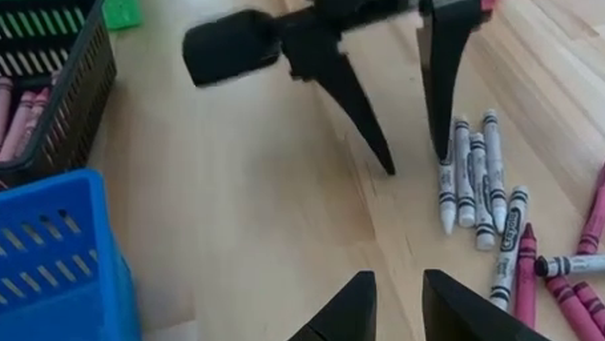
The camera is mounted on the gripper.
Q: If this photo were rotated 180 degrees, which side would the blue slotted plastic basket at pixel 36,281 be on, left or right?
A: right
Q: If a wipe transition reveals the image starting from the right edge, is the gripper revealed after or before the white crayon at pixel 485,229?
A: after
